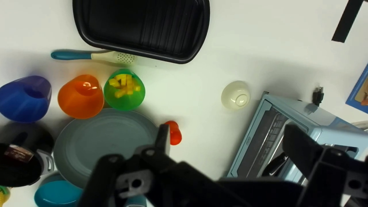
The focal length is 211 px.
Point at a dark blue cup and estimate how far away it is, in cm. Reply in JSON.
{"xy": [24, 100], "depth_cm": 41.7}
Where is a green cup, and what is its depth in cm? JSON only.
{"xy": [126, 101], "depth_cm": 44.4}
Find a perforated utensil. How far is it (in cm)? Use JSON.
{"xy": [74, 55], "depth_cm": 41.4}
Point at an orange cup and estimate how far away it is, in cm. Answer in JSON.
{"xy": [80, 103], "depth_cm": 43.9}
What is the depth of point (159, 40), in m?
0.456
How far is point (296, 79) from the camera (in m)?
0.605
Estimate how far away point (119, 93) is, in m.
0.444
